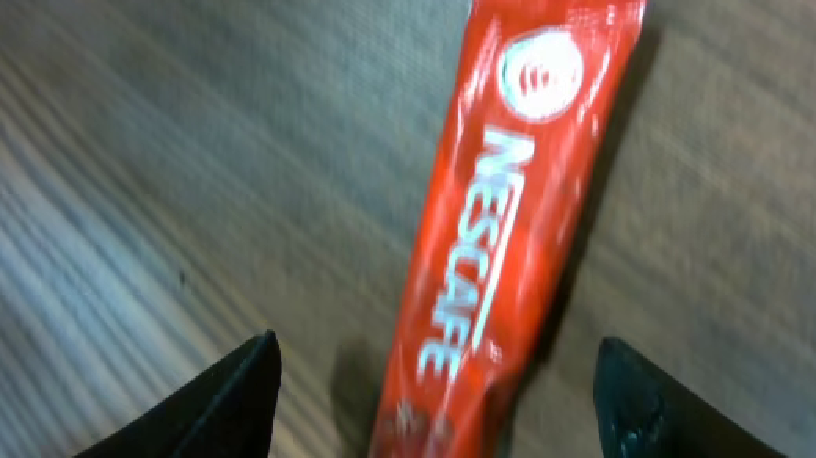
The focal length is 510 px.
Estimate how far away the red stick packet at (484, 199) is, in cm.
9.5
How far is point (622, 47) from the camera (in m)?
0.09
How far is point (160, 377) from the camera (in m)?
0.13
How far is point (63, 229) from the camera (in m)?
0.13
